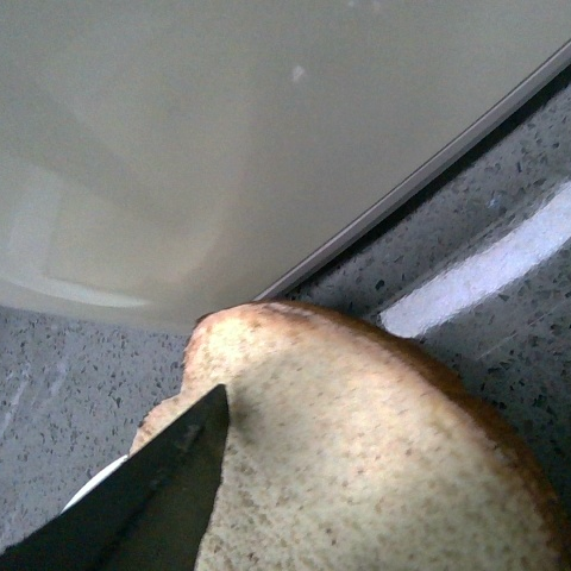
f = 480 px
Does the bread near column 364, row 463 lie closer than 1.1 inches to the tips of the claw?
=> Yes.
